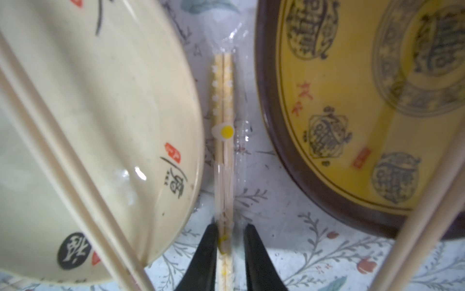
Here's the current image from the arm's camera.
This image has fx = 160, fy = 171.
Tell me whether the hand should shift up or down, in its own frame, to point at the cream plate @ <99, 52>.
Up.

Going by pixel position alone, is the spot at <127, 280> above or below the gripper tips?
Below.

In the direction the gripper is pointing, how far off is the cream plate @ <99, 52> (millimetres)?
Roughly 14 mm.

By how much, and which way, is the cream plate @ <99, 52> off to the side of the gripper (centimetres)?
Left 5.6 cm.

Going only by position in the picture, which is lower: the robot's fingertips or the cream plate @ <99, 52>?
The robot's fingertips.

